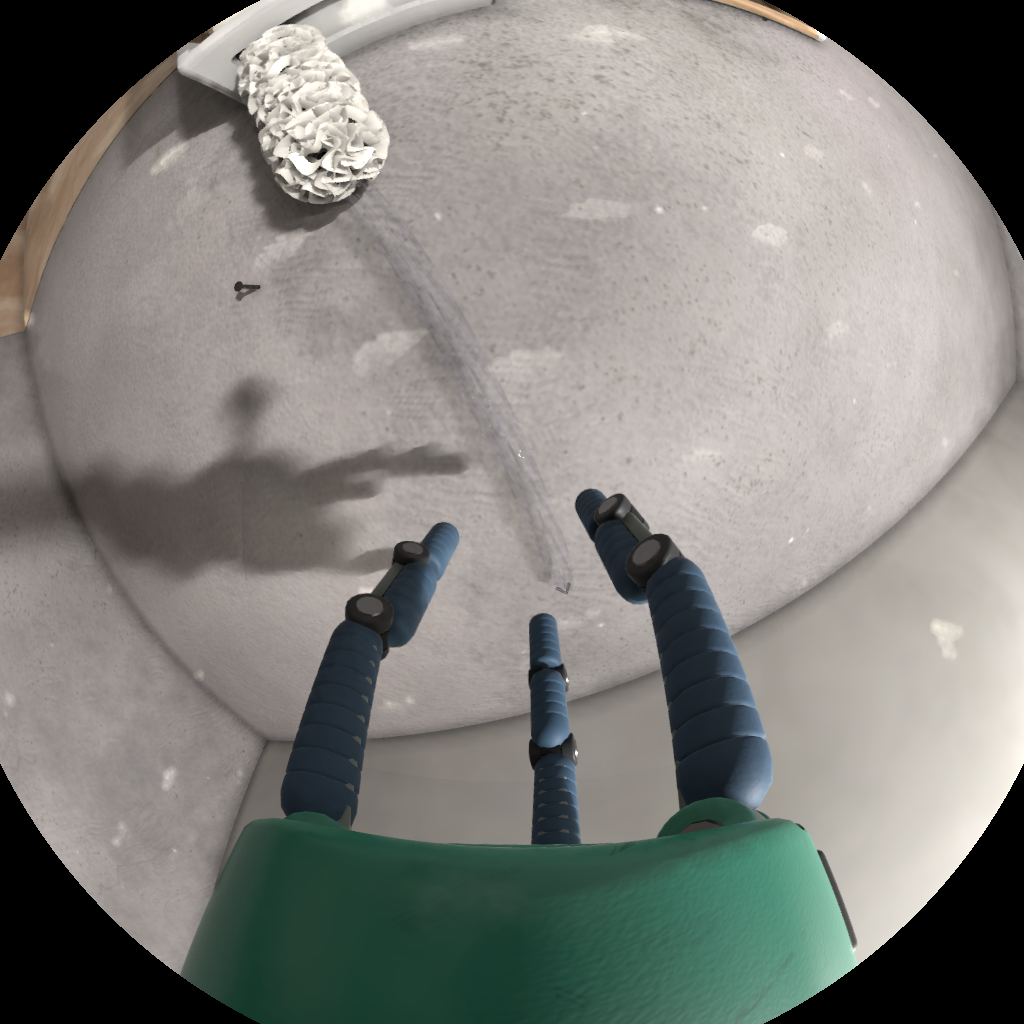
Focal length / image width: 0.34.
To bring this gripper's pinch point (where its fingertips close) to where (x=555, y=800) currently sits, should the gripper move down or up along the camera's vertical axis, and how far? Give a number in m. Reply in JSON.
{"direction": "down", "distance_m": 0.068}

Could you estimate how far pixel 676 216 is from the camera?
0.604 ft

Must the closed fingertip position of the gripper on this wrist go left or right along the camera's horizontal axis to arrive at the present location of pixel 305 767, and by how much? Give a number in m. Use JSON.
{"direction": "left", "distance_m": 0.046}

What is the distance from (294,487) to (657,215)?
40.2 cm

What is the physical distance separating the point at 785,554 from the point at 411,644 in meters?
0.472

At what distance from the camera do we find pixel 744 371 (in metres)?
0.242

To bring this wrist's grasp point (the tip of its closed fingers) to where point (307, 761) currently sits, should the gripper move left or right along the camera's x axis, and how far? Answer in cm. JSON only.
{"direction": "left", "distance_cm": 4.6}

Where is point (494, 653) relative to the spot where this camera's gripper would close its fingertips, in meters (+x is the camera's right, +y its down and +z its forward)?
(-0.027, 0.138, 0.215)

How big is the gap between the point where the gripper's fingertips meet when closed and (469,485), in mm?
139

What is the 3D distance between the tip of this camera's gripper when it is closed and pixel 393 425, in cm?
17.3

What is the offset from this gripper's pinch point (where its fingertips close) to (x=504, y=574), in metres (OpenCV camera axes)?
(-0.014, 0.033, 0.164)

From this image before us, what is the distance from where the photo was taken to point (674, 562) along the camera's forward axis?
7.6 cm

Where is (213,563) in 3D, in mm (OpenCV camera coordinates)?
(-386, 67, 323)

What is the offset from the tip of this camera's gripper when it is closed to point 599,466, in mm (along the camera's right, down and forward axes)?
(67, -66, 117)

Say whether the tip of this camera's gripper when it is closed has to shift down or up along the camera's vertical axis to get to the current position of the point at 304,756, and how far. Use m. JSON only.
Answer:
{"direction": "down", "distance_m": 0.020}

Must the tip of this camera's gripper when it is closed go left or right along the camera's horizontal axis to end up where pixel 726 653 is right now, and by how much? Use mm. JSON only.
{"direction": "right", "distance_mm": 31}

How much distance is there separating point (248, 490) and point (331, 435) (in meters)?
0.126

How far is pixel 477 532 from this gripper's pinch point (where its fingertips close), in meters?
0.148

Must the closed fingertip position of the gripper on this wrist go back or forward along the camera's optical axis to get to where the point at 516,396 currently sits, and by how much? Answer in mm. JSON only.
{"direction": "forward", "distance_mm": 91}

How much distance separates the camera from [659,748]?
0.312 meters
